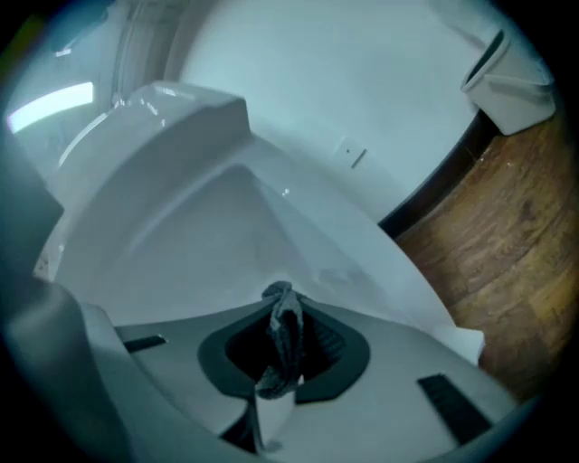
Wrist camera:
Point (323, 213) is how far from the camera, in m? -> 0.100 m.
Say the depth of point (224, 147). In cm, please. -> 11.0 cm.
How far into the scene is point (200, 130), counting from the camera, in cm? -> 8.9 cm.
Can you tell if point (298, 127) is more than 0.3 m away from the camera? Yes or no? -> Yes.
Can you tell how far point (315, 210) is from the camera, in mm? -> 100 mm.
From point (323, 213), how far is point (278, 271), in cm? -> 17.7 cm.
